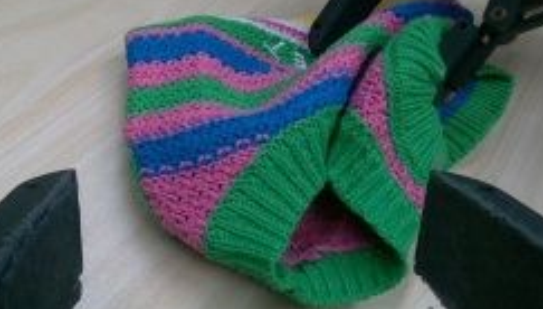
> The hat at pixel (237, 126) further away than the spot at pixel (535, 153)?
no
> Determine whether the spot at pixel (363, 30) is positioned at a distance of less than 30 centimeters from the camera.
yes
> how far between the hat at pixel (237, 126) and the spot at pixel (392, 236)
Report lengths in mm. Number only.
62
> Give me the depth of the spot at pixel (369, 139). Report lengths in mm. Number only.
163
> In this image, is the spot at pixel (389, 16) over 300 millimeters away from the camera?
no
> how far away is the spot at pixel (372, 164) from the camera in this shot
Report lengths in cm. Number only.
16.4
